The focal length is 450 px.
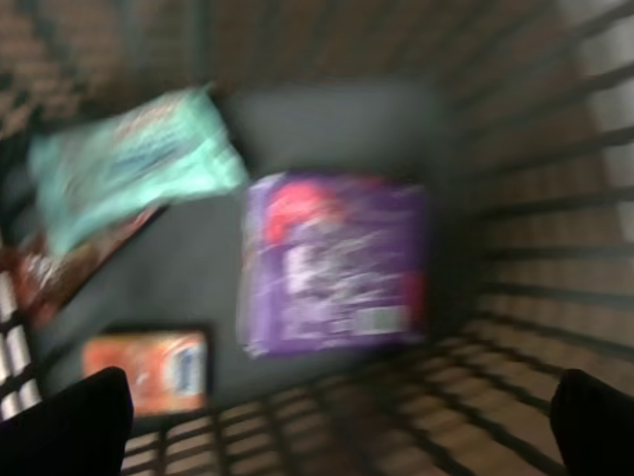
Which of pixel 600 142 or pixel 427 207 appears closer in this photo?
pixel 600 142

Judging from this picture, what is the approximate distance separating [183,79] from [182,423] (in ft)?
0.777

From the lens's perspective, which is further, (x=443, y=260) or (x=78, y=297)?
(x=443, y=260)

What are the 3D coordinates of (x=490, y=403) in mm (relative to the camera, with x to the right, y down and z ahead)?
(107, 102, 273)

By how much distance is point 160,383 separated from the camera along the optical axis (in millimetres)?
309

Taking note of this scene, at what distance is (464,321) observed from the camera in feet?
1.270

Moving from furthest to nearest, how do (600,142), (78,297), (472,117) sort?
(472,117) > (78,297) > (600,142)

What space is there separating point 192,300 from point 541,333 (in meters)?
0.260

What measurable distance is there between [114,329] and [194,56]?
0.198 metres

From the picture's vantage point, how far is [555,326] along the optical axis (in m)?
0.316

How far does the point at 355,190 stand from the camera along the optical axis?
321 millimetres

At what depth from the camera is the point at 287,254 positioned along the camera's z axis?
0.306m

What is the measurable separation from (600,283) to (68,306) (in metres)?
0.365

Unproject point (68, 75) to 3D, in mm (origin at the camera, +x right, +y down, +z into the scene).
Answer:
(-143, -94, 266)

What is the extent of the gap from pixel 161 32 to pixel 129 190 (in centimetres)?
9.6

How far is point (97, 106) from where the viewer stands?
0.312m

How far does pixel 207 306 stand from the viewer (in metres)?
0.346

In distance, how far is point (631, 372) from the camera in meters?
0.251

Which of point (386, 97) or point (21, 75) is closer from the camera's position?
point (21, 75)

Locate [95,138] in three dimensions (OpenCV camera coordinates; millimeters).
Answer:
(-144, -65, 300)

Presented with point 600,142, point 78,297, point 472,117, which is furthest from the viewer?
point 472,117

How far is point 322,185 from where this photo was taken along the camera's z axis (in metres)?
0.315

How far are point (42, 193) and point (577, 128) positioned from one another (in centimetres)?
35.6
